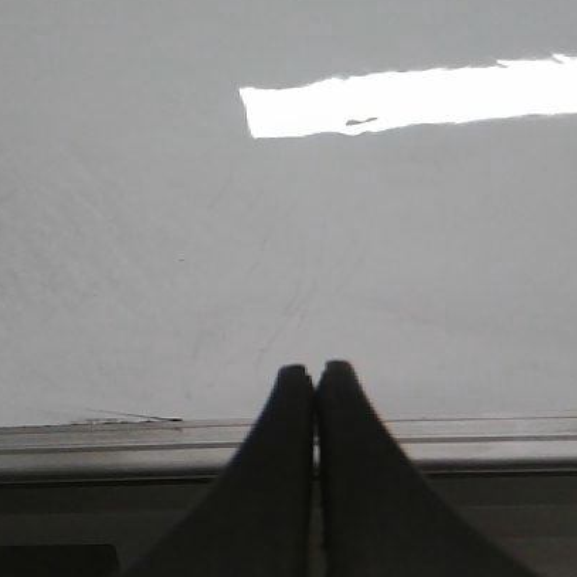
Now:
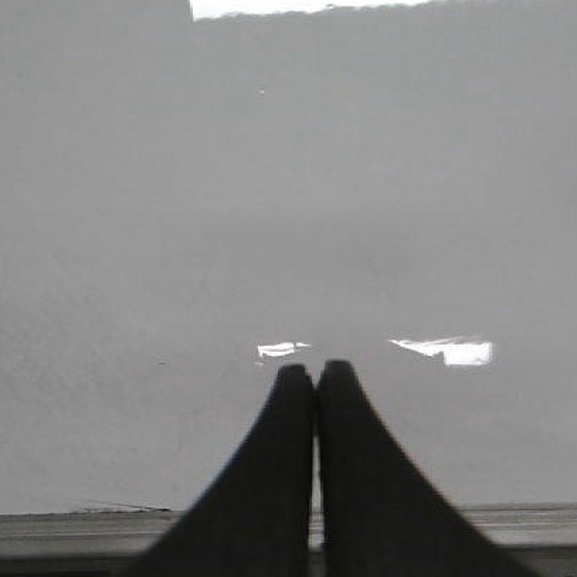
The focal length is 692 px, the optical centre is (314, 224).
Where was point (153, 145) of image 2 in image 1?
[184, 46]
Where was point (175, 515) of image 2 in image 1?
[186, 427]
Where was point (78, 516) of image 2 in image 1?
[78, 428]
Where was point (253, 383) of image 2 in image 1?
[281, 279]
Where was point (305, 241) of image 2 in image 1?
[339, 131]
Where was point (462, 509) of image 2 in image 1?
[526, 418]
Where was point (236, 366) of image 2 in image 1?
[261, 261]
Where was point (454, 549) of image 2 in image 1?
on the gripper
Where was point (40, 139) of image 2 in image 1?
[72, 46]
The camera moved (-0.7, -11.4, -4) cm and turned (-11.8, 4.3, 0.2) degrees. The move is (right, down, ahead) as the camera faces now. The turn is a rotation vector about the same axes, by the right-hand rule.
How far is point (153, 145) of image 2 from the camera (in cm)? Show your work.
In image 1: (184, 46)
Lens distortion: small
With the camera's turn undone = (184, 46) rotated by (11.8, -4.3, -0.2) degrees = (115, -121)
Parallax in y = -121 − 145 = -266 px
Pixels from centre = -121 − 224 = -345 px
Depth = (focal length × move down − pixels from centre × move ahead) / parallax = (692 × (-11.4) − (-345) × (-4)) / (-266) = (-7888.8 − 1380) / (-266) = -9268.8 / (-266) = 34.8 cm
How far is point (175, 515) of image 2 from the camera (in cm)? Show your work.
In image 1: (186, 427)
Lens distortion: small
With the camera's turn undone = (186, 427) rotated by (11.8, -4.3, -0.2) degrees = (138, 282)
Parallax in y = 282 − 515 = -233 px
Pixels from centre = 282 − 224 = 58 px
Depth = (focal length × move down − pixels from centre × move ahead) / parallax = (692 × (-11.4) − 58 × (-4)) / (-233) = (-7888.8 − (-232)) / (-233) = -7656.8 / (-233) = 32.9 cm
